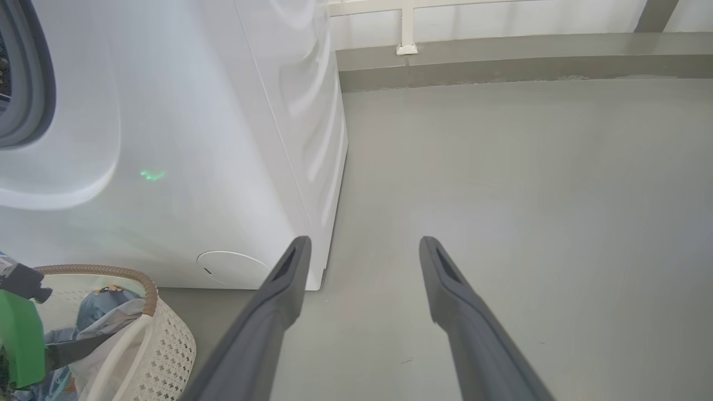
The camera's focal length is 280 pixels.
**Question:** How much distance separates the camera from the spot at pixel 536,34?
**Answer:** 944mm

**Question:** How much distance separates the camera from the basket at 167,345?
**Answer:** 301mm

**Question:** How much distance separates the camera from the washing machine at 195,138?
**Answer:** 216mm

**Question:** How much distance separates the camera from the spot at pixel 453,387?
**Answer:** 310mm

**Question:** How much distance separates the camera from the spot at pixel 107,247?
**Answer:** 352mm

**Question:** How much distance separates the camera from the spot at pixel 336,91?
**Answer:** 541mm

